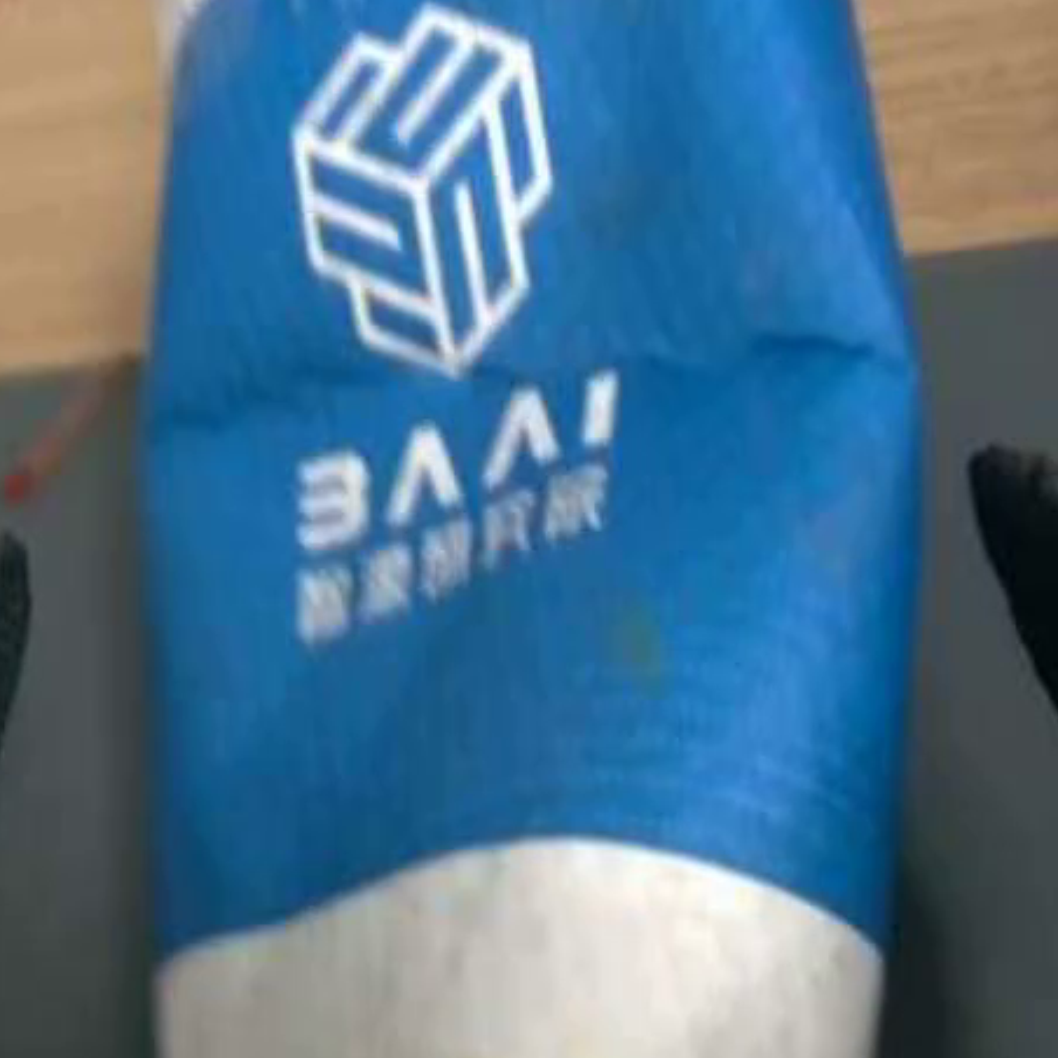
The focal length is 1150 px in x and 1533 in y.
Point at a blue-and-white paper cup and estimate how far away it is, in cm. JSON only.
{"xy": [455, 878], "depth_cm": 11.2}
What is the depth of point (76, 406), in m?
0.225
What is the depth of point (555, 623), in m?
0.117
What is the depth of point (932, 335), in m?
0.190
